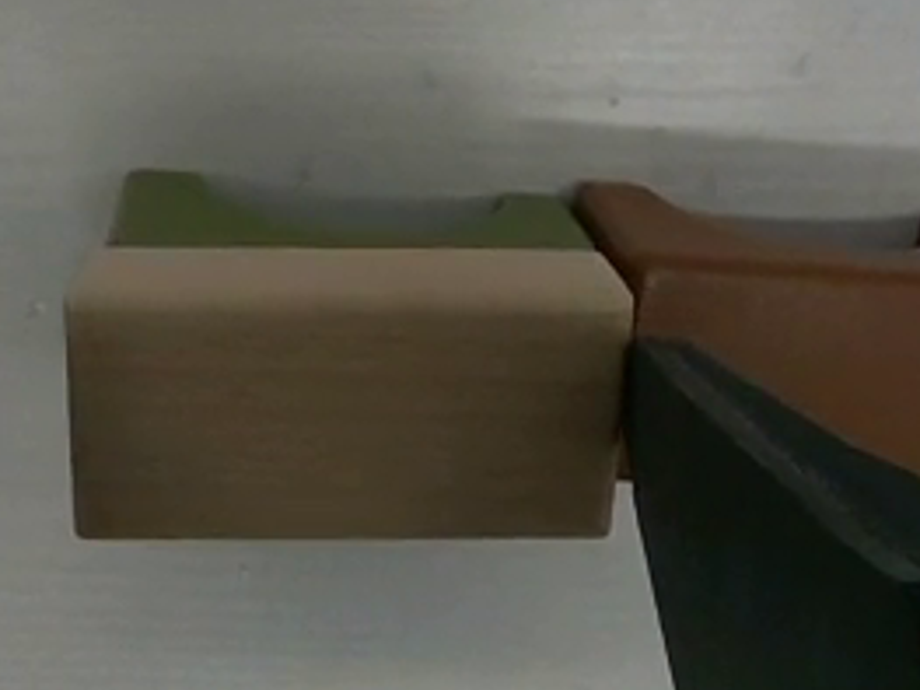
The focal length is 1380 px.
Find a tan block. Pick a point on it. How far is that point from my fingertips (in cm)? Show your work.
Where the fingertips would meet: at (302, 342), depth ≈ 14.9 cm
Tan block: at (260, 390), depth ≈ 14.2 cm
Forward = object depth - fingertip depth = 14.2 - 14.9 = -0.7 cm
Right of the fingertips ≈ -0.4 cm
Down from the fingertips ≈ 0.4 cm
Total distance = √(forward² + right² + down²) = √((-0.7)² + (-0.4)² + 0.4²) = 0.9 cm
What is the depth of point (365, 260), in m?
0.146
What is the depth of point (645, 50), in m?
0.176
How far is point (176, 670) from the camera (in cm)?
20.2
